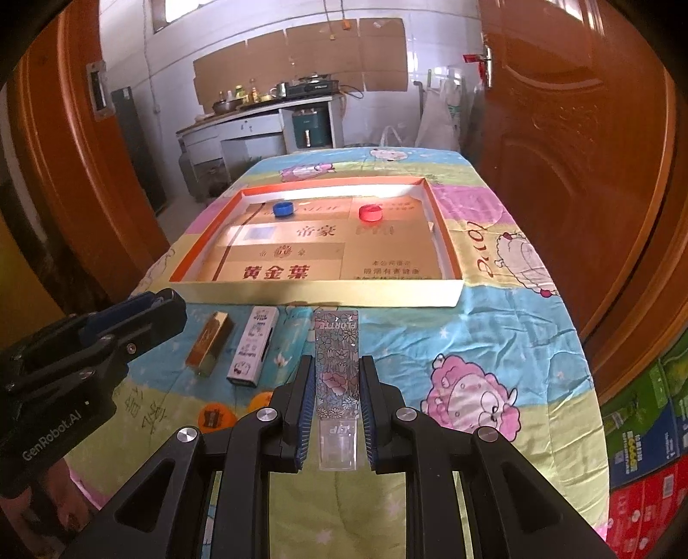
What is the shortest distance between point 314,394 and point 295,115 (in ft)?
6.159

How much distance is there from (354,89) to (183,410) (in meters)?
2.165

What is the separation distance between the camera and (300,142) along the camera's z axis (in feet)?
5.309

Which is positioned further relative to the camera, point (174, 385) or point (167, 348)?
point (167, 348)

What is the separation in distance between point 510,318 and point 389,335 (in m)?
0.119

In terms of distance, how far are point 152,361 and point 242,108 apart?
1.787 m

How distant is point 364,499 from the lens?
0.423ft

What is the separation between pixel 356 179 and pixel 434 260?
0.188 meters

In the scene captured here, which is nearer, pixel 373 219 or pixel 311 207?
pixel 373 219

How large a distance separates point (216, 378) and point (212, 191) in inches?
85.94

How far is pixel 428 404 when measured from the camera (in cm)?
17.0

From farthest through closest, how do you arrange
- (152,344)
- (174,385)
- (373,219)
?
1. (373,219)
2. (174,385)
3. (152,344)

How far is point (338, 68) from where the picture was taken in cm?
146.9

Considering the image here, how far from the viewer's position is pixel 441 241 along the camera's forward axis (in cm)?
27.2

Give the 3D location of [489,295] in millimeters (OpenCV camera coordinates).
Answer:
(148, 0, 232)

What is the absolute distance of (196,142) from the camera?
5.055 feet

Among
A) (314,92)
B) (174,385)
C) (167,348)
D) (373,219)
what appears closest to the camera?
(174,385)

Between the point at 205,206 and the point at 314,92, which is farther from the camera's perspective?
the point at 205,206

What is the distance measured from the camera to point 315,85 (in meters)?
1.234

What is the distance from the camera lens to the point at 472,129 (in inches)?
48.42

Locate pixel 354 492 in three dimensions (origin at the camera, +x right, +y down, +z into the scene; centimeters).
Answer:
(1.0, 12.4, 13.3)

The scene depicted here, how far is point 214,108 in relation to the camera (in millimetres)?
1443

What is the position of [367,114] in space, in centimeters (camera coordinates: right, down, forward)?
(21.7, -138.3, 168.8)
